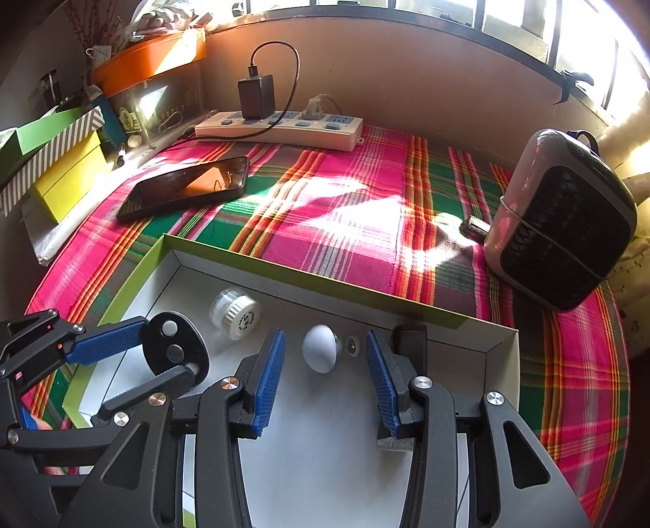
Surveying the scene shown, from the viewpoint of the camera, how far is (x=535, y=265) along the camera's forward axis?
0.451 feet

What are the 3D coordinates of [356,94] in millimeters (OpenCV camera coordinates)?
(59, -312, 355)

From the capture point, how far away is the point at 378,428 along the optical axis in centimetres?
11.5

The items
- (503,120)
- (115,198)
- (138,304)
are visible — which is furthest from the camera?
(503,120)

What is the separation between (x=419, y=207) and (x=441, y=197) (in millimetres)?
40

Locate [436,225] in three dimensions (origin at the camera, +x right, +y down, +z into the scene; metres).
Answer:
(0.105, -0.044, 0.212)

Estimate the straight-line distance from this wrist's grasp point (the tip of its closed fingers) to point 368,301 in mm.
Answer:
31

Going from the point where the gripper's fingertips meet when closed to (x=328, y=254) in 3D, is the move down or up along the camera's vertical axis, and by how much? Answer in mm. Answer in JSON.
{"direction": "up", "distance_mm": 50}

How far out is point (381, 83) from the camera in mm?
324

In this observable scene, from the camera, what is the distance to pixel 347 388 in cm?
12.9

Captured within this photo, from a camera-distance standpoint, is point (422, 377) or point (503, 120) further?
point (503, 120)

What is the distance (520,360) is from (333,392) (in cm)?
14.1

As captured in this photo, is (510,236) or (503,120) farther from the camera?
(503,120)

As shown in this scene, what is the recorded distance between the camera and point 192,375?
10.8 centimetres

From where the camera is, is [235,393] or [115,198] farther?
[115,198]

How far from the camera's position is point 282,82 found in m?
0.37

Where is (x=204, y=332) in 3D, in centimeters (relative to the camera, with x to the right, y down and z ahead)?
(-7.7, 3.9, 14.7)

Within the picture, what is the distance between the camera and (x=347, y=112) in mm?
385

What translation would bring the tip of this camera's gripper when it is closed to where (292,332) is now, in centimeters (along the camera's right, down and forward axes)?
(-2.0, 0.0, 1.9)

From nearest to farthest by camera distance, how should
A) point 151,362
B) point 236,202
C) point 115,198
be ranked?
point 151,362
point 236,202
point 115,198

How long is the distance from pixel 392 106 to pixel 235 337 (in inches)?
16.65

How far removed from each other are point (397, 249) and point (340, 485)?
17.0cm

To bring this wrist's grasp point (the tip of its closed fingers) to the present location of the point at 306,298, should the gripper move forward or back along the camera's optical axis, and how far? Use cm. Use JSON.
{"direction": "forward", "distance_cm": 2.1}

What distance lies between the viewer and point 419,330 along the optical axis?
12.2 cm

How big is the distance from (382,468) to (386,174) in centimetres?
27.2

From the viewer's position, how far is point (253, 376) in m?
0.08

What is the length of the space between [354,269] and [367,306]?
0.154ft
